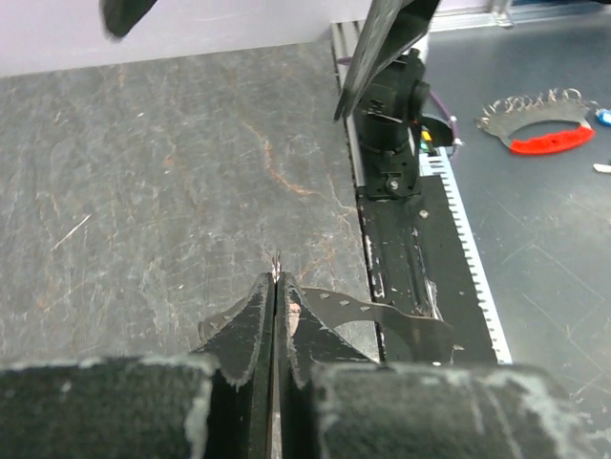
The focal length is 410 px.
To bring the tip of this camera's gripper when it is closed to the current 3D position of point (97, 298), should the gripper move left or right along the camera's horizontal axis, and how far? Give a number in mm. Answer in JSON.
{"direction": "left", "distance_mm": 243}

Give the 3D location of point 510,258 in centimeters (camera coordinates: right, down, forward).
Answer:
(23.7, 3.4, 49.1)

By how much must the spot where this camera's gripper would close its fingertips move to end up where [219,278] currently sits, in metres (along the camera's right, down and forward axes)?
(-0.095, 0.041, 0.347)

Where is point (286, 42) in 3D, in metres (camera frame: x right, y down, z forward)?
(-0.036, -0.353, 0.779)

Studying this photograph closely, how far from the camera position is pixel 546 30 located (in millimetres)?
715

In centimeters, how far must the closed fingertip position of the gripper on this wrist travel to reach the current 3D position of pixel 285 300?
3.4

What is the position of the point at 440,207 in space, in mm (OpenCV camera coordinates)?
(170, -28, 532)

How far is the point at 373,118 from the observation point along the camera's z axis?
526 mm

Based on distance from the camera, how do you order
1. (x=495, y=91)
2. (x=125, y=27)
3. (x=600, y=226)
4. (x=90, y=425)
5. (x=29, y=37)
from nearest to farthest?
(x=90, y=425), (x=125, y=27), (x=600, y=226), (x=495, y=91), (x=29, y=37)

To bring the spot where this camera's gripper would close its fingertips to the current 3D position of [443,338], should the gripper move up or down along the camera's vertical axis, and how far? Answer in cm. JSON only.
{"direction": "down", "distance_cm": 9.5}

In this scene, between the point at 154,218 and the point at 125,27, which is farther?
the point at 154,218

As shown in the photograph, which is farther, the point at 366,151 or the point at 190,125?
the point at 190,125

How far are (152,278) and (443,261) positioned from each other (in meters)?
0.35

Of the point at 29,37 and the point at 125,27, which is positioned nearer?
the point at 125,27

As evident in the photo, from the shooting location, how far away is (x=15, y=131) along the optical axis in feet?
2.17

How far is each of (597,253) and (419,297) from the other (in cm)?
21.3

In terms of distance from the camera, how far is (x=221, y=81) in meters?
0.70

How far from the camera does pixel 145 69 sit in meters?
0.73

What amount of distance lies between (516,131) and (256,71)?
1.372ft

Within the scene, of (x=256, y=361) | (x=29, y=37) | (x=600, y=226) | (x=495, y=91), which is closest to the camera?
(x=256, y=361)

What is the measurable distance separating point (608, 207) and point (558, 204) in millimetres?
57

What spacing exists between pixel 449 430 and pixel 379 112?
0.50m

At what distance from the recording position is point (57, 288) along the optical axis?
1.638 ft

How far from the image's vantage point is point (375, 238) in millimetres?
515

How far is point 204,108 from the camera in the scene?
0.66m

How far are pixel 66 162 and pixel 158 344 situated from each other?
13.76 inches

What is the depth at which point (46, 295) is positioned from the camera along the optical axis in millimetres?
494
